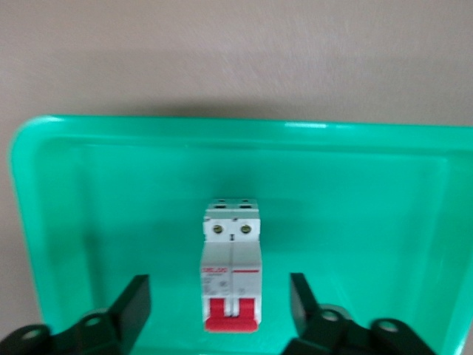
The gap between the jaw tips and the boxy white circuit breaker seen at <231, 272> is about 0.9 cm.
